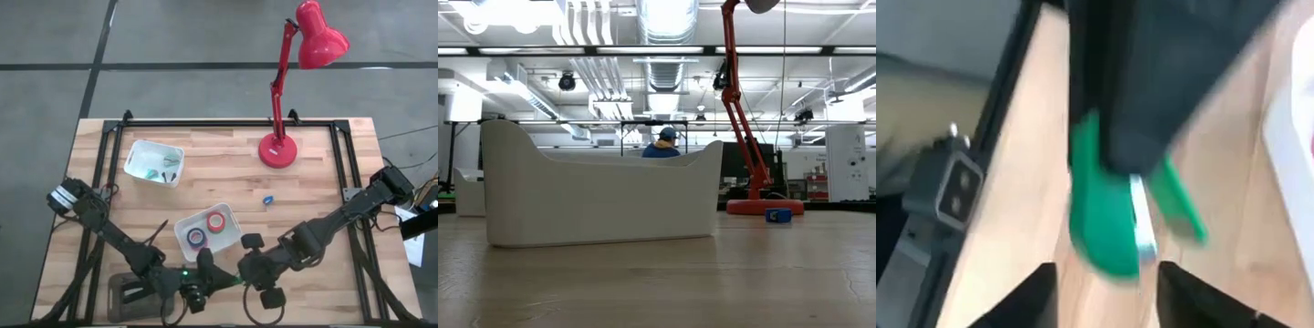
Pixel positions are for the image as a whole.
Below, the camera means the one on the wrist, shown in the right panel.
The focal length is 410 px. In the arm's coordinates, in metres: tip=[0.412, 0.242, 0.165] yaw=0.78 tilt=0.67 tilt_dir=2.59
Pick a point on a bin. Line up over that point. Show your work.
Bin: pixel (1291, 143)
Where the gripper would land: (1116, 286)
Error right in the picture ~ 0.095 m
Error up in the picture ~ 0.097 m
Picture right, in the arm's axes = (cos(yaw), sin(yaw)) = (cos(0.78), sin(0.78)) = (0.711, 0.703)
Picture up, in the arm's axes = (-sin(yaw), cos(yaw)) = (-0.703, 0.711)
Move = error right * picture right + error up * picture up = 0.095 * (0.711, 0.703) + 0.097 * (-0.703, 0.711) = (-0.001, 0.136) m
Target = tip + move = (0.412, 0.242) + (-0.001, 0.136) = (0.411, 0.378) m
Distance to move = sqrt((-0.001)**2 + 0.136**2) = 0.136 m
Already lined up (within 0.02 m)? 0.136 >= 0.02, so no
